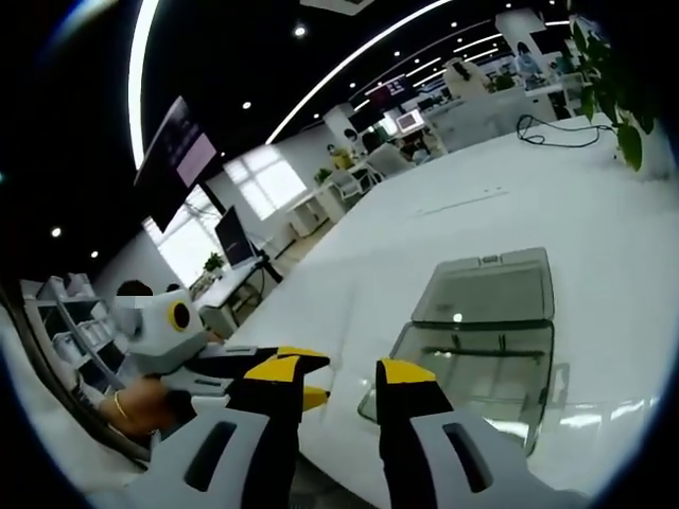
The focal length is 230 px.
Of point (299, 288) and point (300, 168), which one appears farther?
point (300, 168)

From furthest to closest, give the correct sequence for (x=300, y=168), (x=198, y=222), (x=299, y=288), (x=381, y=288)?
(x=300, y=168) → (x=198, y=222) → (x=299, y=288) → (x=381, y=288)

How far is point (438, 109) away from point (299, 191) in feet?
14.938

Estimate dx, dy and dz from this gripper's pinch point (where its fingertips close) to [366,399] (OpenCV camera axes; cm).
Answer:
(2.1, 7.2, 5.8)

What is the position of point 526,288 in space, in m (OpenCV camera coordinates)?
(0.201, 0.032, 0.179)

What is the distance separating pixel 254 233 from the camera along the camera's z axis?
4.716 m

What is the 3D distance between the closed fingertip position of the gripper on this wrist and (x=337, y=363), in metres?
0.209

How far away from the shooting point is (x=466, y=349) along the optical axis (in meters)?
0.204

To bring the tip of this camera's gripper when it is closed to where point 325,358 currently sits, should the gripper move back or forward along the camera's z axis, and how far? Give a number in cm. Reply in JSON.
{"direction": "forward", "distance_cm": 6.7}

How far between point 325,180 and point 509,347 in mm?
4140

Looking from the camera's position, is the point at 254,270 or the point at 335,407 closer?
the point at 335,407

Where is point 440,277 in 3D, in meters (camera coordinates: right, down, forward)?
(0.140, 0.025, 0.291)

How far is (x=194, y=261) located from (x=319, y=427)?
470.6 cm

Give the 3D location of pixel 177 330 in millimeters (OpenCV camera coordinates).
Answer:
(-139, 61, 148)

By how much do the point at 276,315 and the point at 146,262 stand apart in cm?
456.2

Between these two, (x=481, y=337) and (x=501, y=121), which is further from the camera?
(x=501, y=121)

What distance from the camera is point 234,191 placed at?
455.5 cm

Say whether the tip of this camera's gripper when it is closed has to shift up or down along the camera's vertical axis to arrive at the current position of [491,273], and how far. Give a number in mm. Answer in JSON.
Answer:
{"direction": "up", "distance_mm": 45}

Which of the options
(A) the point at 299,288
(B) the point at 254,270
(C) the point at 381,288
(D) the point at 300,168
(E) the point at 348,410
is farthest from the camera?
(D) the point at 300,168

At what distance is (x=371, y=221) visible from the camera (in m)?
0.761

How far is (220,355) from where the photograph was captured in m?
0.180

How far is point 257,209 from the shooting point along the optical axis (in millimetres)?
4813

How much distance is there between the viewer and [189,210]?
3.900 metres

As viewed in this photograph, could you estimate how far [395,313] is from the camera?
1.089 feet

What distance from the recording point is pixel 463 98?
145.5cm

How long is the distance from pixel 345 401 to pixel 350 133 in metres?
4.559

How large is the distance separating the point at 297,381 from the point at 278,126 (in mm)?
5773
